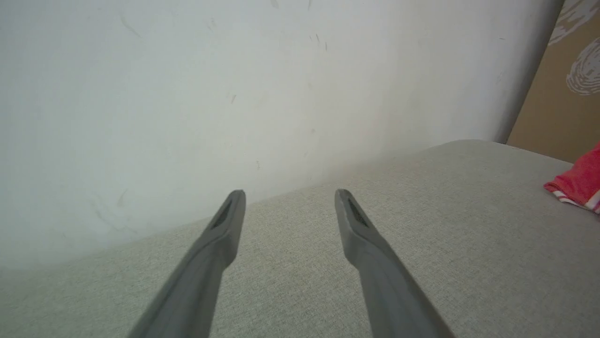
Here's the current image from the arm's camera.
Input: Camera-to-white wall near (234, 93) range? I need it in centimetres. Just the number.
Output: 37.2
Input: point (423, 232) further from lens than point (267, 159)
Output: No.
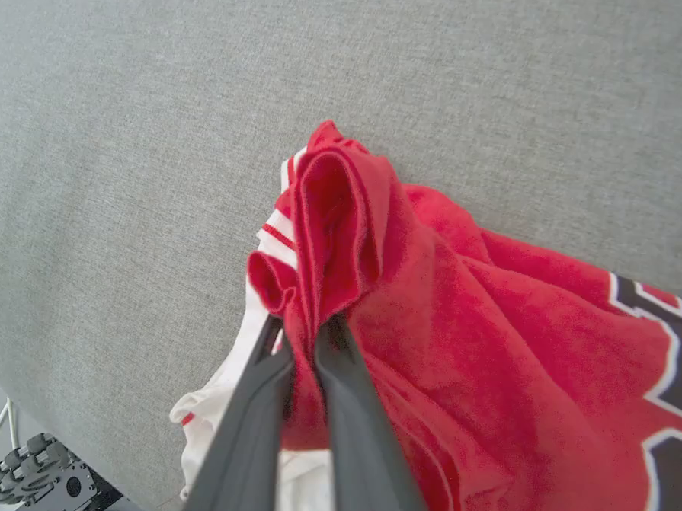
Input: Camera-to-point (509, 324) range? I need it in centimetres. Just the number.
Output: 14.0
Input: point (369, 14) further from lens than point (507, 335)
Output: Yes.
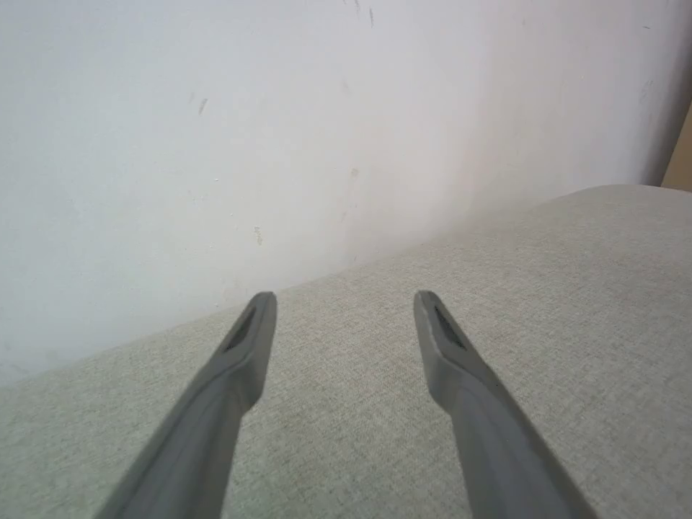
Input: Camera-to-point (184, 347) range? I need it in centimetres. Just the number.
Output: 22.6
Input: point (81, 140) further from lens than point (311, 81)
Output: No.
